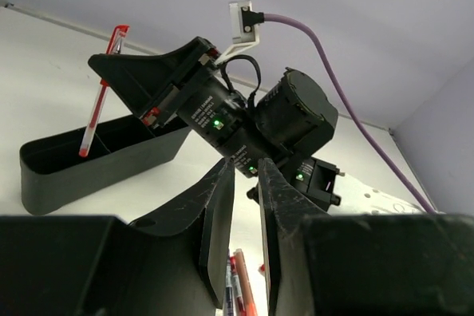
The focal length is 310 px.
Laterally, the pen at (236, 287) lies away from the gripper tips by 2.4 cm left.
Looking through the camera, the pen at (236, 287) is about 44.8 cm away.
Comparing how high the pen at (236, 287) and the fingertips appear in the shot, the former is lower.
